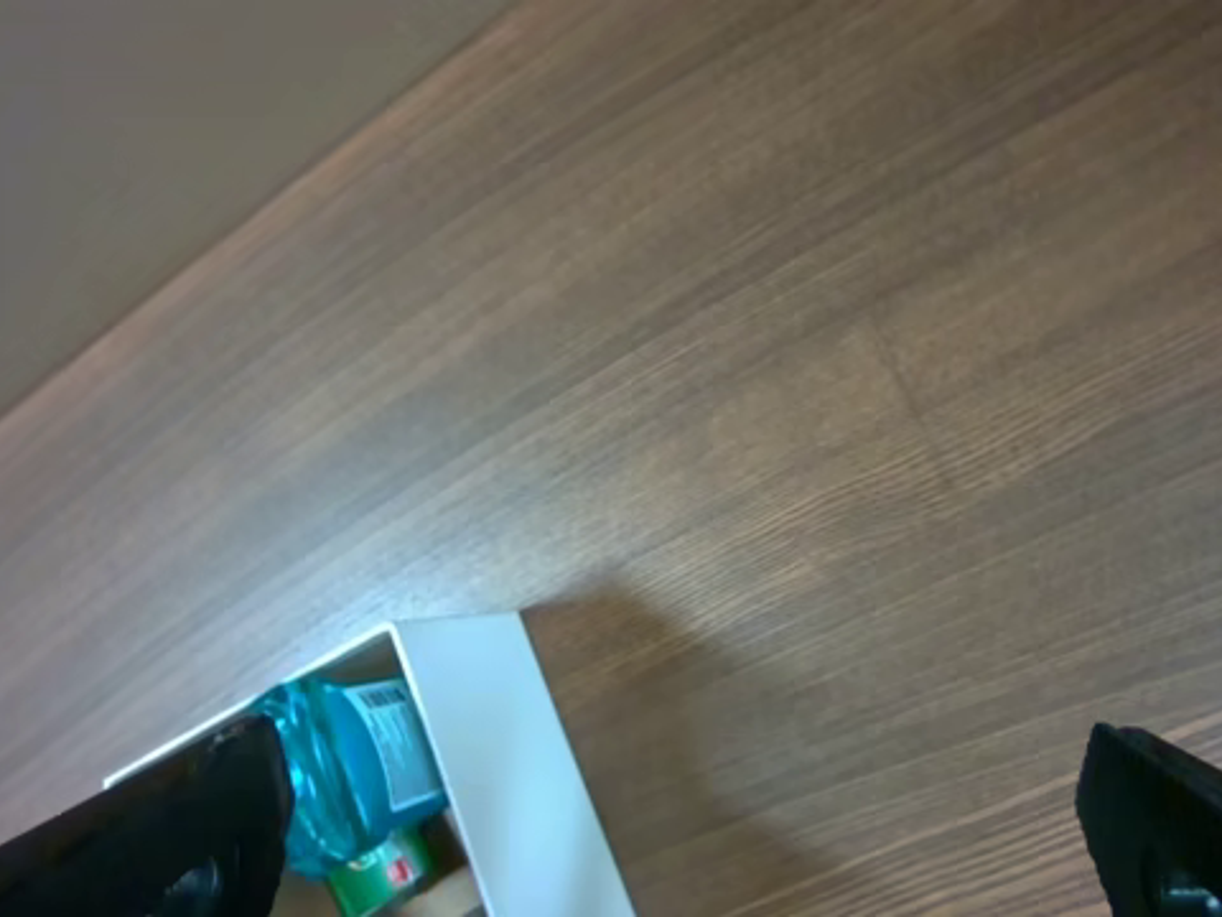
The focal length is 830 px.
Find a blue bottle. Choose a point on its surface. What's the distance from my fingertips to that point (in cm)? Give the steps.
Where the fingertips would meet: pixel (703, 759), depth ≈ 9.5 cm
Blue bottle: pixel (365, 778), depth ≈ 34.0 cm
Forward = object depth − fingertip depth = 34.0 − 9.5 = 24.5 cm
Right of the fingertips ≈ -14.0 cm
Down from the fingertips ≈ 9.8 cm
Total distance = √(forward² + right² + down²) = √(24.5² + (-14.0)² + 9.8²) = 29.9 cm
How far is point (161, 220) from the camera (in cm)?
51.9
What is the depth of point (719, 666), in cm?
40.1
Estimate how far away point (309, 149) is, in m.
0.52
